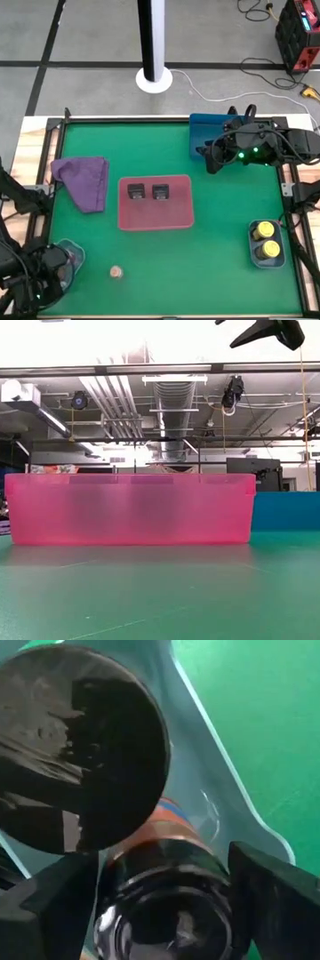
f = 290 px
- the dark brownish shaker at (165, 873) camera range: 7.7 cm.
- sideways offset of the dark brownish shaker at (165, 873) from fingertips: Left 0.3 cm.
